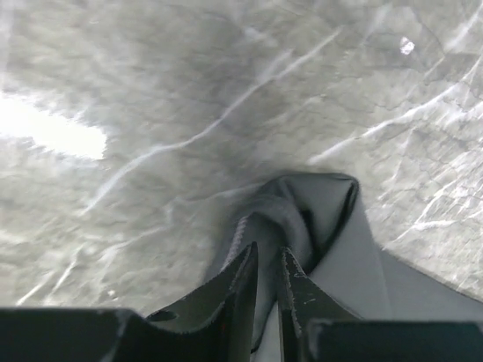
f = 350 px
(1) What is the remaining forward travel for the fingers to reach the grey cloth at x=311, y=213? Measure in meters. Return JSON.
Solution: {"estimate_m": 0.029}
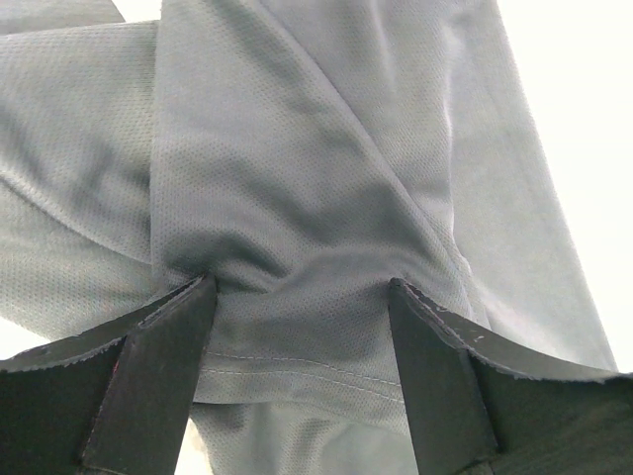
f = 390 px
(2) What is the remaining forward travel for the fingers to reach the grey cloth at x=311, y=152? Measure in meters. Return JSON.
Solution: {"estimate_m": 0.039}
